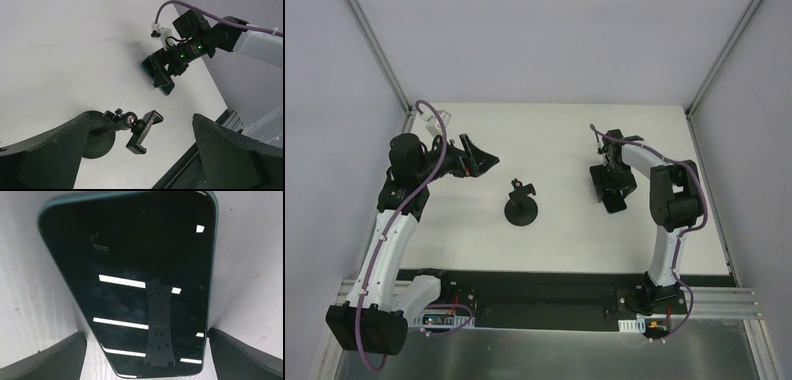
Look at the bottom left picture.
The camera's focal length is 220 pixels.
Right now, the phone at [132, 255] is 69 mm from the gripper tips.
